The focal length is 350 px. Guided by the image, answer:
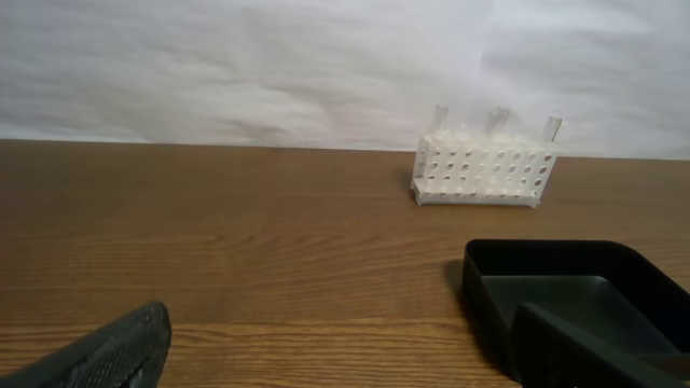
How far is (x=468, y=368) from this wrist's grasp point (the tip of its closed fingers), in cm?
22.4

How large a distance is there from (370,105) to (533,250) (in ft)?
1.182

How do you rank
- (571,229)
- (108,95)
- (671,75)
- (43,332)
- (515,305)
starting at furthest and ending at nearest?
(671,75) > (108,95) > (571,229) > (515,305) > (43,332)

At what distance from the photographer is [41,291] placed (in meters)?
0.307

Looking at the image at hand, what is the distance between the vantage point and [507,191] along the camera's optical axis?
48.3 centimetres

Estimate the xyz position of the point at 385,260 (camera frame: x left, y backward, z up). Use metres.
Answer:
(-0.050, -0.376, -0.070)

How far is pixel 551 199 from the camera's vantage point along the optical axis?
20.52 inches

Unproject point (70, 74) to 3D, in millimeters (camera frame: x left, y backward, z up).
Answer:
(421, -542, 189)

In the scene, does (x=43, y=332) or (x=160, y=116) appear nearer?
(x=43, y=332)

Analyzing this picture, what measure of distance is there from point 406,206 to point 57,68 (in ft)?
1.880

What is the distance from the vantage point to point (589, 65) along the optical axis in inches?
23.21

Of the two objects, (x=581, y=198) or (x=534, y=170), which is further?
(x=581, y=198)

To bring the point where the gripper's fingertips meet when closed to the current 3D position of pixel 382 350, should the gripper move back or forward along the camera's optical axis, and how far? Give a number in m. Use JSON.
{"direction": "forward", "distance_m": 0.182}

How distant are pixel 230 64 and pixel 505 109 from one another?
0.478m

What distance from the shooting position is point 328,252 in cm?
38.1

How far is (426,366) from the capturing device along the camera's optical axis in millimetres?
269

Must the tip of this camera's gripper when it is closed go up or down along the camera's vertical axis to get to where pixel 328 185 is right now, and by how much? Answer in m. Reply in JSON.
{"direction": "up", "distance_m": 0.049}

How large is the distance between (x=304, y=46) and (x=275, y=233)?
0.312 m

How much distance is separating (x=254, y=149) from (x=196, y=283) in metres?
0.321

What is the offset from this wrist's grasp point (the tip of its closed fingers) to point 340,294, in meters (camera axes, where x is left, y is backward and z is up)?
(-0.001, -0.231, -0.058)

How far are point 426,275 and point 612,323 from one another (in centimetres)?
17.1

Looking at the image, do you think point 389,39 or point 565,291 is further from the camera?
point 389,39

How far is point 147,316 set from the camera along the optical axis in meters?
0.086

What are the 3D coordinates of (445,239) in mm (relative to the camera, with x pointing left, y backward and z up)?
(-128, -416, -53)

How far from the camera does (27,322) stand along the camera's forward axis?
27.9 cm

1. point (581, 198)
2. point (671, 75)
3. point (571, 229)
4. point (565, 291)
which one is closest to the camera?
point (565, 291)

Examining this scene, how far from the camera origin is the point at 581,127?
25.60 inches
